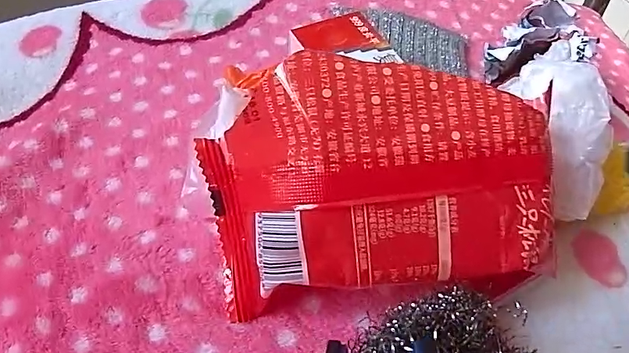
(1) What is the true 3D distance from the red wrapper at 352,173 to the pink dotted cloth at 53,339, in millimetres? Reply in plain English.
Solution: Straight-line distance, the red wrapper at 352,173 to the pink dotted cloth at 53,339: 118 millimetres.
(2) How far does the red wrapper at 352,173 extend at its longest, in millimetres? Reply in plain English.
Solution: The longest measurement of the red wrapper at 352,173 is around 112 millimetres.
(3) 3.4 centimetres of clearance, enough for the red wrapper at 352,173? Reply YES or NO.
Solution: NO
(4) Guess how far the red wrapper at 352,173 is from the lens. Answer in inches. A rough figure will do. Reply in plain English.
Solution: The z-distance from the camera to the red wrapper at 352,173 is 5 inches.
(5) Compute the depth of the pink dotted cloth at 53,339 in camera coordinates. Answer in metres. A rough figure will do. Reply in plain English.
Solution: The pink dotted cloth at 53,339 is at a depth of 0.14 metres.
